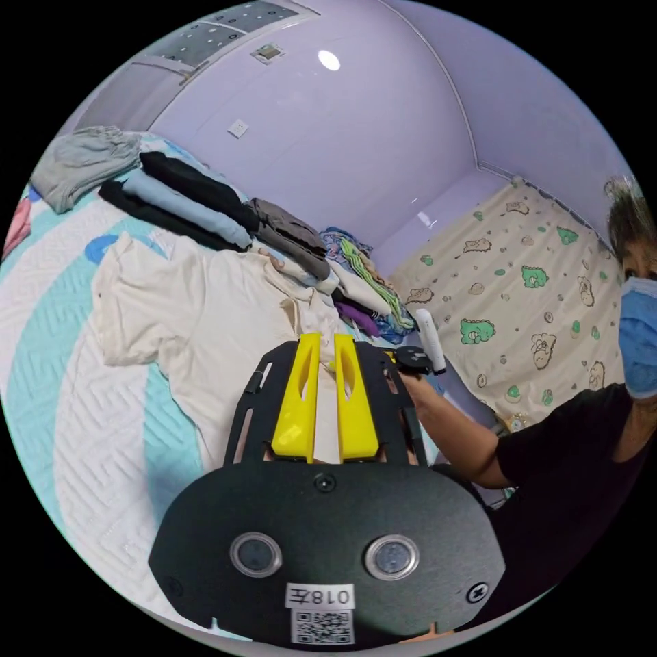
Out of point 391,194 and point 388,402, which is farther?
point 391,194

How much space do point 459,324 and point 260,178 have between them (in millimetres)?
1670

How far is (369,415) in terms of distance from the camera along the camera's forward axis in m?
0.07

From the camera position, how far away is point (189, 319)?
0.21 metres

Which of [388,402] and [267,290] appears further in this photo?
[267,290]

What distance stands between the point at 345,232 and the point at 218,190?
1.37m

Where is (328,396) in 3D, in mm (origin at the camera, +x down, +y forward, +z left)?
(108, 328, 4)

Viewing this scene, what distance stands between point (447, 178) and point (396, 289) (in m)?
1.41

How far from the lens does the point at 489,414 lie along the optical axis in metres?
0.95

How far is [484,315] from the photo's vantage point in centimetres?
105.1

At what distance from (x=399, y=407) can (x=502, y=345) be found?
55.04 inches

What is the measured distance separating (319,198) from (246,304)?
1364 millimetres

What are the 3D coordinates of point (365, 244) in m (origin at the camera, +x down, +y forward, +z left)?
(-0.834, 1.661, -0.329)

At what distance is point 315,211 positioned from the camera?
134.5 centimetres

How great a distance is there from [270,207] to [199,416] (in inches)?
27.59

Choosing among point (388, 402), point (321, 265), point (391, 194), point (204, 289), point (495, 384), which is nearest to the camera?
point (388, 402)

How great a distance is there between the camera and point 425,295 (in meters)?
1.36

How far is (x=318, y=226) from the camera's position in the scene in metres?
1.45

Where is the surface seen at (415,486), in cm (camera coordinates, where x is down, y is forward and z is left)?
(4.5, 4.3, -2.5)

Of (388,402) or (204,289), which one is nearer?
(388,402)

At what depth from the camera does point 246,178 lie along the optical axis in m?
0.95

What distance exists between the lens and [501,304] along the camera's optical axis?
986mm

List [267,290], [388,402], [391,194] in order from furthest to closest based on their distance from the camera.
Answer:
[391,194]
[267,290]
[388,402]
